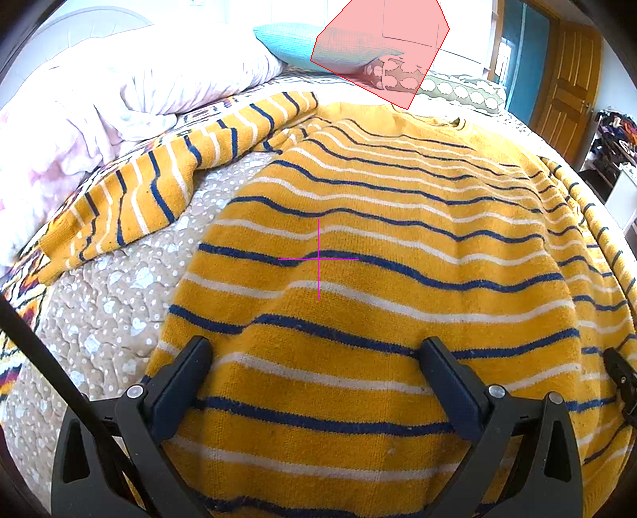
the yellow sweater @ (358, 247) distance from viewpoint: 12.8 cm
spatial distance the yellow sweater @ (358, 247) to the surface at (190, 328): 9.6 cm
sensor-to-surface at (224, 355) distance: 9.6 cm
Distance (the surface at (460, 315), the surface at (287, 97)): 27.0 cm
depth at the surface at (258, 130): 19.9 cm
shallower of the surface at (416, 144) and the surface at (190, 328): the surface at (190, 328)
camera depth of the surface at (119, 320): 11.1 cm
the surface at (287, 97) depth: 22.9 cm
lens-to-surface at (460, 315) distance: 10.9 cm
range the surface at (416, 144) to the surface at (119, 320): 31.4 cm
